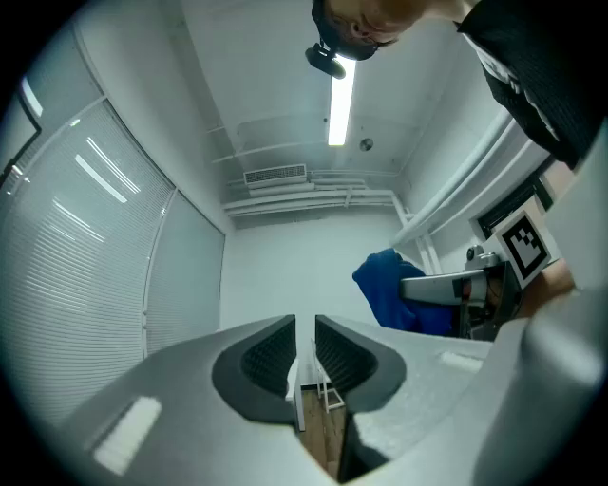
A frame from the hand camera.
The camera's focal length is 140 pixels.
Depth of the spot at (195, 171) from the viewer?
Approximately 1.27 metres.
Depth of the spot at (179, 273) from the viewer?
Approximately 1.07 metres.
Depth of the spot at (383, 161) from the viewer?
Approximately 2.00 metres.
